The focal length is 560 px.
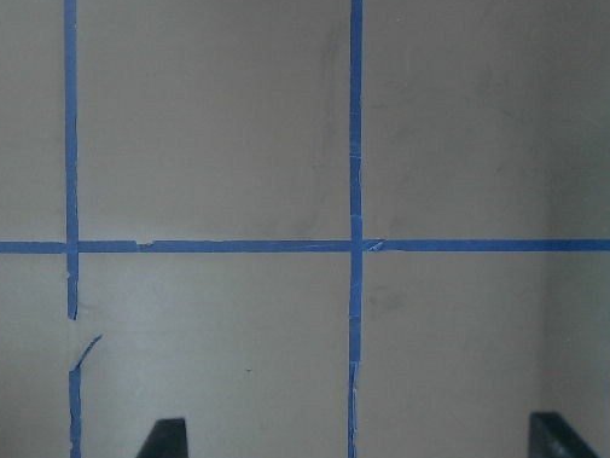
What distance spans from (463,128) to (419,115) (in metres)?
0.04

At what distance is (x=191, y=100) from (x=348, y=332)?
24.2cm

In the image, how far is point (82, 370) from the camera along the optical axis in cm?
49.6

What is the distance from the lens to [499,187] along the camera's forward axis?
0.48 metres

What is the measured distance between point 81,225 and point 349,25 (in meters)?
0.29

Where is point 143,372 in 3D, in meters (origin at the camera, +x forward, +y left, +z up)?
(0.495, 0.142, -0.126)

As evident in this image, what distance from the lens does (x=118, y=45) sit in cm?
47.6

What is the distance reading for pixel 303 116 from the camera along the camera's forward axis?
47.8 centimetres

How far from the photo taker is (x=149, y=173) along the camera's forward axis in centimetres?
48.3

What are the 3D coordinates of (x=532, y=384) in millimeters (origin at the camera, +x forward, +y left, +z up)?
(492, -201, -138)

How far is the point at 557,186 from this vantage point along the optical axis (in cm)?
47.9

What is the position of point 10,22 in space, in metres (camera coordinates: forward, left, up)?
(0.476, 0.250, 0.175)

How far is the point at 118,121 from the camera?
48.1cm

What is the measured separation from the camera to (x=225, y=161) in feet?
1.58

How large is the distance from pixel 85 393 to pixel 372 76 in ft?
1.22

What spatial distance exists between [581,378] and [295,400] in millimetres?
254

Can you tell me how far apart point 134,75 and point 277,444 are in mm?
344

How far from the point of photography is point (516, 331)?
48.9 centimetres
